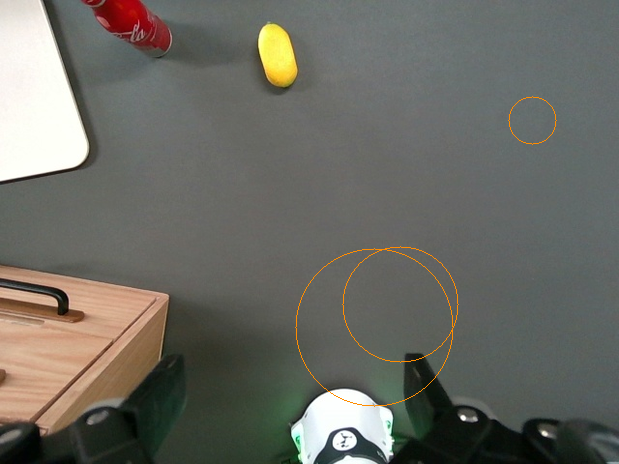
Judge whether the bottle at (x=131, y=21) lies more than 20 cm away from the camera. Yes.
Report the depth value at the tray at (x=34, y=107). 53.8 cm.
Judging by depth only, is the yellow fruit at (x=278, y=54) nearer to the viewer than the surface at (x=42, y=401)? No.
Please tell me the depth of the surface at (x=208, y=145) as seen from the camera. 56.3 cm.
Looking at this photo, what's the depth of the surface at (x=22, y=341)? 38.9 cm.
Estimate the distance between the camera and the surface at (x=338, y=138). 57.4 cm.
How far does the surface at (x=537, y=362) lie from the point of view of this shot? 67.2 cm.
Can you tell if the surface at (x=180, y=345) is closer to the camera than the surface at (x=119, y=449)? No.
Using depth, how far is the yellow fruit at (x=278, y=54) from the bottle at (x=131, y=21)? 18.0 cm.
